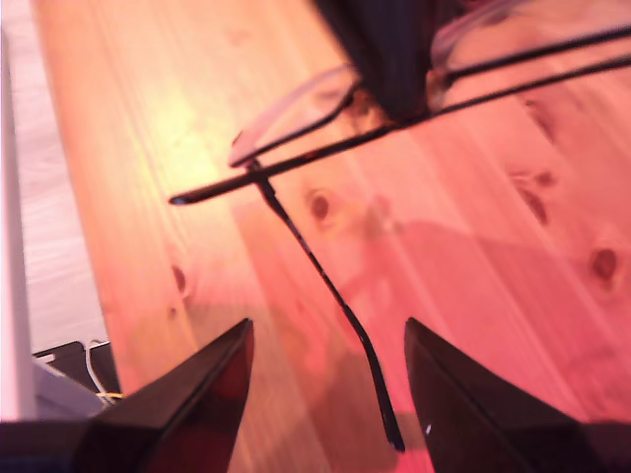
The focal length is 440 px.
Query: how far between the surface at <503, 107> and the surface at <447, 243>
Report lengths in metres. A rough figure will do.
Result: 0.13
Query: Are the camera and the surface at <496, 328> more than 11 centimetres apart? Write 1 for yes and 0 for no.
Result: 1
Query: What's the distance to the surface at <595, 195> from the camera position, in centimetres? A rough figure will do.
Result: 31
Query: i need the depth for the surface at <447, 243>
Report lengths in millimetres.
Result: 289
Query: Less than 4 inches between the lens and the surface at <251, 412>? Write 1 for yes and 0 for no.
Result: 0
